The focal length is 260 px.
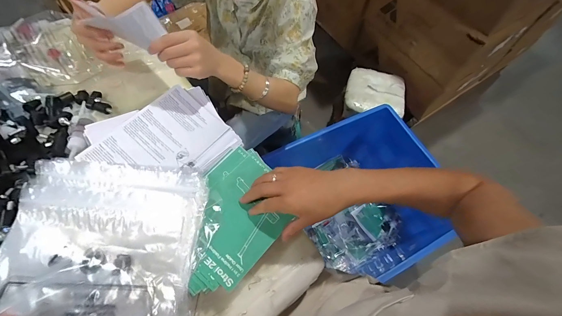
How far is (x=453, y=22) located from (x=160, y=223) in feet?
3.57

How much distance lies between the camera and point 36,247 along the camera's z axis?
0.36 m

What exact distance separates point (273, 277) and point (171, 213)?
0.18 meters

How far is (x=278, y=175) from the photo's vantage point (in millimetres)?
374

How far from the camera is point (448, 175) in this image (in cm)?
38.5

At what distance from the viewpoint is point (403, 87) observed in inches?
46.67

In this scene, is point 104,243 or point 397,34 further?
point 397,34

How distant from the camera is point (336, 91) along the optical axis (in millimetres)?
1436

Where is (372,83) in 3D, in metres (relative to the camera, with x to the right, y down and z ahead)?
(0.409, -0.330, 1.178)

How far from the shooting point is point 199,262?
36.1 cm

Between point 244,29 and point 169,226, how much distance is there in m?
0.59

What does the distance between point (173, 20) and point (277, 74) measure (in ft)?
3.03

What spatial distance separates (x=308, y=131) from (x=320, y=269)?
101.3 centimetres

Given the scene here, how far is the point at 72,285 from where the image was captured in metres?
0.35

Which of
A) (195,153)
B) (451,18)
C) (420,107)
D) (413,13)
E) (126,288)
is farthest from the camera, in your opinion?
(420,107)

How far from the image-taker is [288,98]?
59.4 cm

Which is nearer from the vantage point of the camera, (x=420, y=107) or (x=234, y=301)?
(x=234, y=301)

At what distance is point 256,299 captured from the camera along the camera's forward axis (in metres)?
0.40

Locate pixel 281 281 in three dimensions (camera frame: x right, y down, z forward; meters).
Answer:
(0.000, 0.191, 0.411)

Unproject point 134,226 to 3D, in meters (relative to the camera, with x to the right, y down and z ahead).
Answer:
(-0.200, 0.093, 0.361)

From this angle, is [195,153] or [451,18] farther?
[451,18]

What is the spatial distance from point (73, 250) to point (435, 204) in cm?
50.4

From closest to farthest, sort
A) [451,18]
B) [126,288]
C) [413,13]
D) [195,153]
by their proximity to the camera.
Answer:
[126,288]
[195,153]
[451,18]
[413,13]
